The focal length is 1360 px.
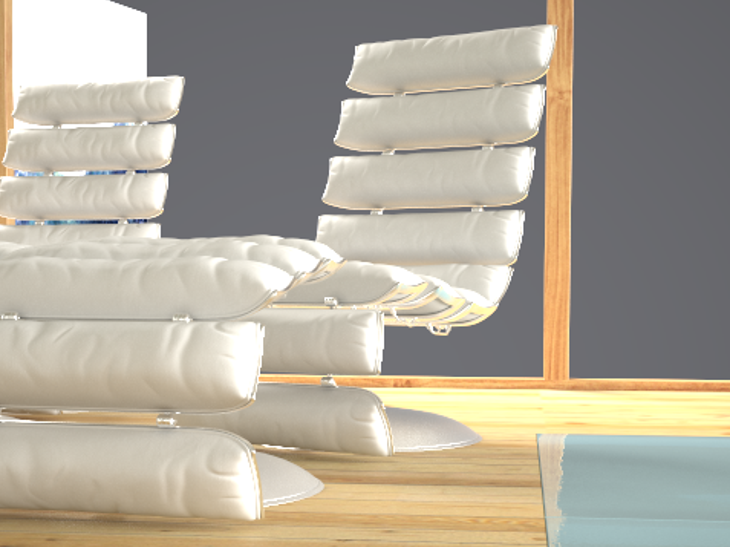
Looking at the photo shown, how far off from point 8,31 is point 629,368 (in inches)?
92.7

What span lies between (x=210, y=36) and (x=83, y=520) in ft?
9.11

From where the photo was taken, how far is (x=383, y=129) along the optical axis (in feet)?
11.2

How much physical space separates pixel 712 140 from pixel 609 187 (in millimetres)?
350

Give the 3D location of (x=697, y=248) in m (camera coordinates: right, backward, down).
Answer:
(1.06, -4.36, -0.08)

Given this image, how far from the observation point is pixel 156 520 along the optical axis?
2.02 meters

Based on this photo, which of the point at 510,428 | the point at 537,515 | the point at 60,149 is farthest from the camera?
the point at 60,149

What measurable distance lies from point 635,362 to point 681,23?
1.08 meters

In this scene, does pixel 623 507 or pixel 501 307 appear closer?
pixel 623 507

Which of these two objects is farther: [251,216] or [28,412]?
[251,216]

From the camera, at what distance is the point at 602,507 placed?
214 centimetres

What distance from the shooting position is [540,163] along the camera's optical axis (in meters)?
4.41

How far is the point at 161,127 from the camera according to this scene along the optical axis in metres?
4.07

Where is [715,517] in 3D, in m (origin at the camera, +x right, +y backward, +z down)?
(0.54, -2.07, 0.37)

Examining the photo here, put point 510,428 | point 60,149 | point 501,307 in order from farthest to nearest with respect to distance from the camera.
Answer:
point 501,307 > point 60,149 > point 510,428

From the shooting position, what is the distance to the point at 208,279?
2036 millimetres

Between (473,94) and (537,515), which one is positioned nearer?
(537,515)

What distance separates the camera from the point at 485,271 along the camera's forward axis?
121 inches

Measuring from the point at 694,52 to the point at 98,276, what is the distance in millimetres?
2789

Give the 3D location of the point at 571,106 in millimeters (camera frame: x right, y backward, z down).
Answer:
(659, -4384, -530)

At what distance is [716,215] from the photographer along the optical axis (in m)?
4.35

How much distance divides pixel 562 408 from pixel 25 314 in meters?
2.01

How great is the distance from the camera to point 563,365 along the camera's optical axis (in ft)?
14.4
